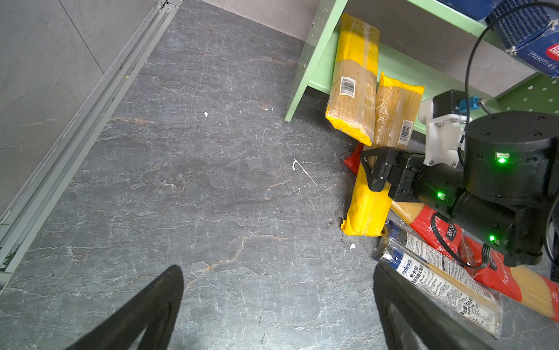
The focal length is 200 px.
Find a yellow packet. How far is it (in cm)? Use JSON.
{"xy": [350, 111], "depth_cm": 29.0}
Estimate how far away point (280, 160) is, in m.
0.41
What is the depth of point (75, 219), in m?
0.28
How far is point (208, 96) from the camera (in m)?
0.42
